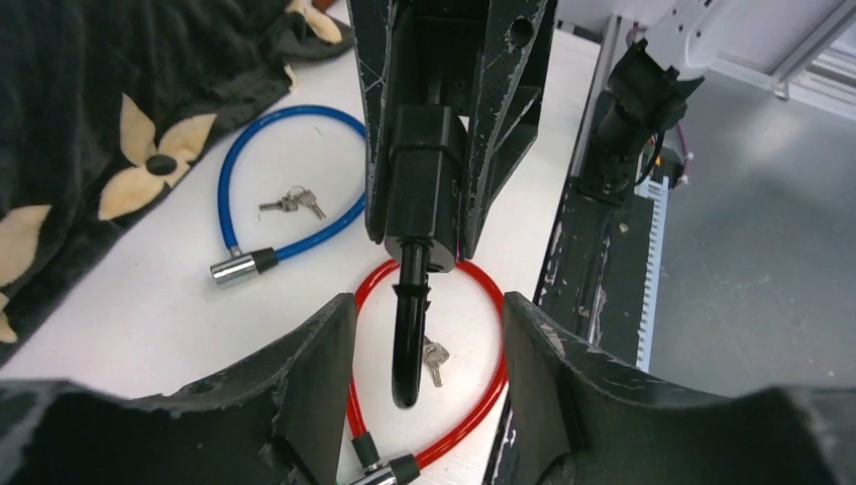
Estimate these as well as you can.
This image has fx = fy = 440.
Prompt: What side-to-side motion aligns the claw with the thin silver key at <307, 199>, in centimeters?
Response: left: 13.8

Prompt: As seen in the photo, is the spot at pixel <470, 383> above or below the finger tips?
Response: below

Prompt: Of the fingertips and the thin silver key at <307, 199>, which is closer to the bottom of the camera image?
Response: the fingertips

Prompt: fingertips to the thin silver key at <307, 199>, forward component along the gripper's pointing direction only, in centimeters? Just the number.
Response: 26.6

